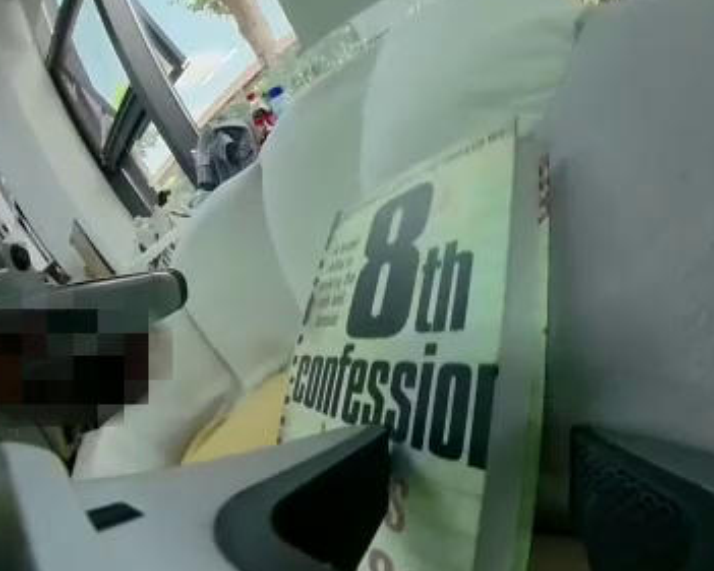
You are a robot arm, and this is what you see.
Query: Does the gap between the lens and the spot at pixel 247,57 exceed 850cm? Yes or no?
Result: no
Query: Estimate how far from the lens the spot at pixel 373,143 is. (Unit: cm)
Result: 27.2cm
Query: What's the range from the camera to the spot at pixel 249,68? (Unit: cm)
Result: 448.4cm
